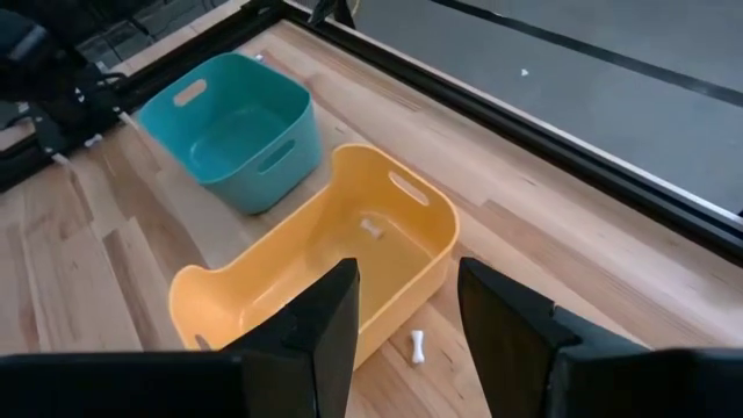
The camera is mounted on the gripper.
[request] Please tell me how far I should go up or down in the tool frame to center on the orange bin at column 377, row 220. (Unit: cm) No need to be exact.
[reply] down: 8
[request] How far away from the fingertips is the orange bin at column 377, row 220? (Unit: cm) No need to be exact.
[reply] 26
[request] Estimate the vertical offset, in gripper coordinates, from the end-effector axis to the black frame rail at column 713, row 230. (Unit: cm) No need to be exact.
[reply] down: 6
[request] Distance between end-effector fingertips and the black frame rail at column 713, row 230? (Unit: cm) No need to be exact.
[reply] 31
